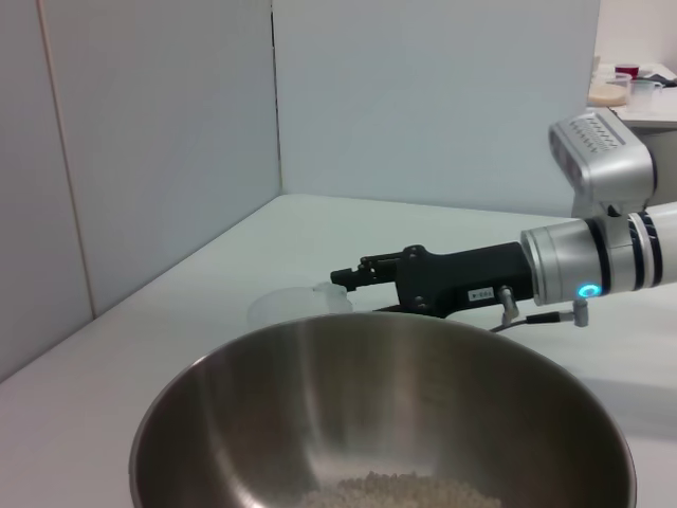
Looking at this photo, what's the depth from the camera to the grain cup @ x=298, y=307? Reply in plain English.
The grain cup @ x=298, y=307 lies at roughly 595 mm from the camera.
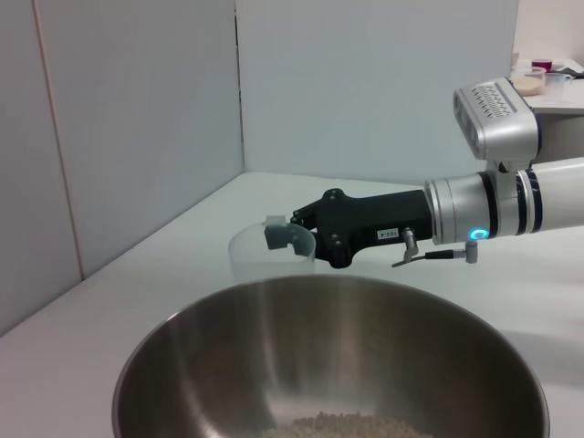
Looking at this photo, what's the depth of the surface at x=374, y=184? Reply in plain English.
The surface at x=374, y=184 lies at roughly 839 mm from the camera.
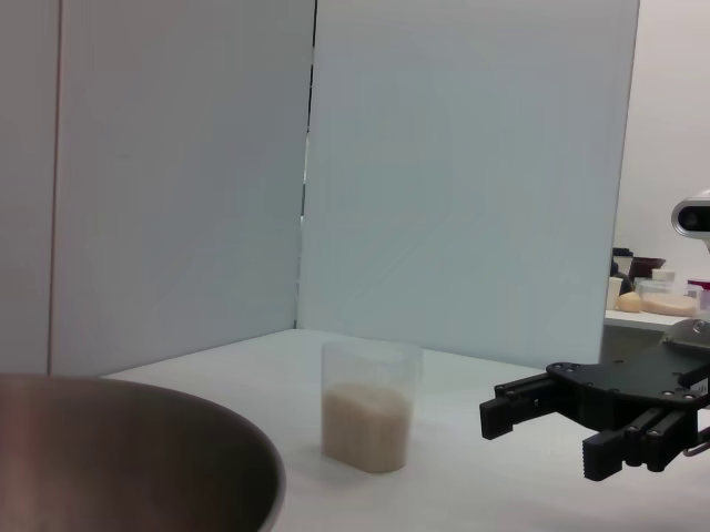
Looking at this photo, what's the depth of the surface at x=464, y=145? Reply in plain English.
The surface at x=464, y=145 lies at roughly 807 mm from the camera.
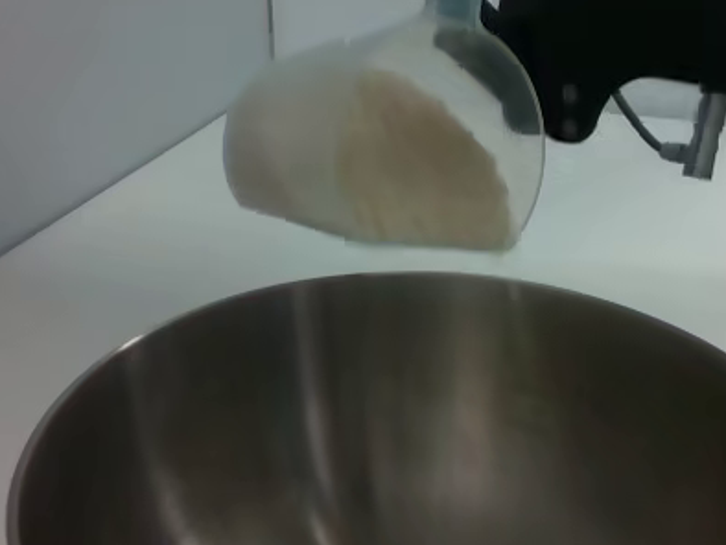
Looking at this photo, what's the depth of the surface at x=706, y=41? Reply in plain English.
The surface at x=706, y=41 lies at roughly 365 mm from the camera.
